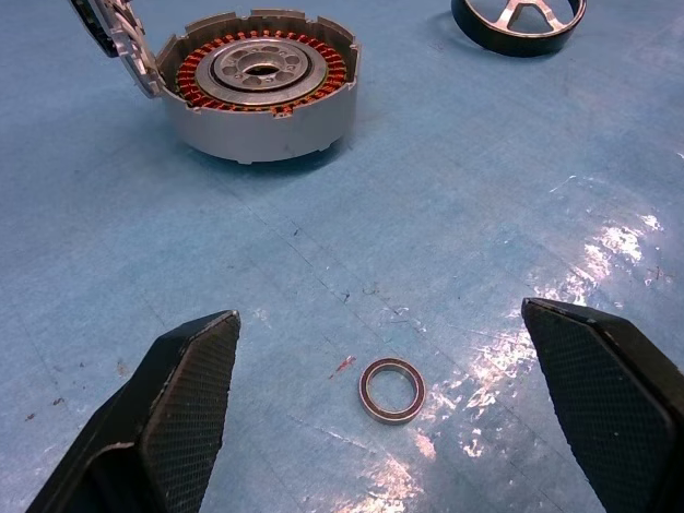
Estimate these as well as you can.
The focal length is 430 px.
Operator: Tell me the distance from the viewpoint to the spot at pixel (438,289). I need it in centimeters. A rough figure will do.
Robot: approximately 16 centimeters
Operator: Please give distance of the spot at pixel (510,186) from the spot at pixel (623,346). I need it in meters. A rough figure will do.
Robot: approximately 0.14 meters
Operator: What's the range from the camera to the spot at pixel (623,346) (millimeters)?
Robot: approximately 72 millimeters
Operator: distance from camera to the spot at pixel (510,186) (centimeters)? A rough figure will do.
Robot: approximately 20 centimeters
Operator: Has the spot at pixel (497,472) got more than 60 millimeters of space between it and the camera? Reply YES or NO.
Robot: YES
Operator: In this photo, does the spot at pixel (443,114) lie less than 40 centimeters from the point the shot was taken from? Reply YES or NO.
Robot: YES
